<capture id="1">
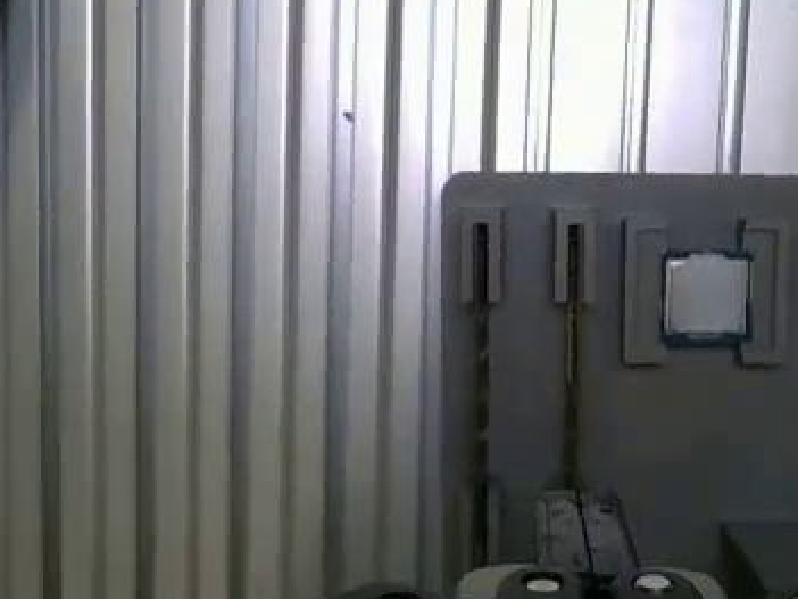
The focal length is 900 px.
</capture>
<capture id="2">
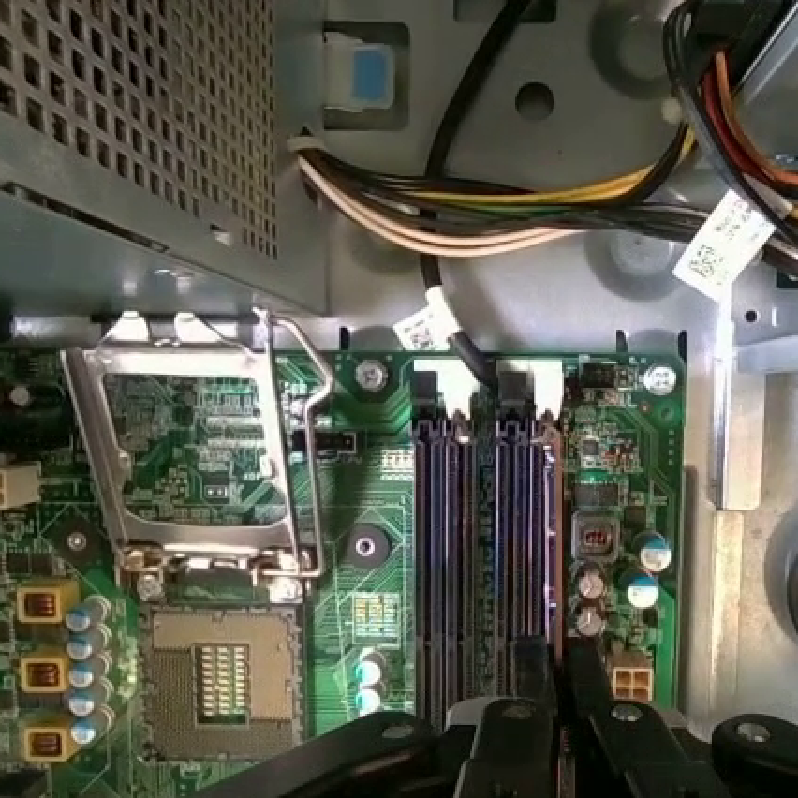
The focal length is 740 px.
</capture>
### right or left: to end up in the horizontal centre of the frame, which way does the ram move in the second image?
left

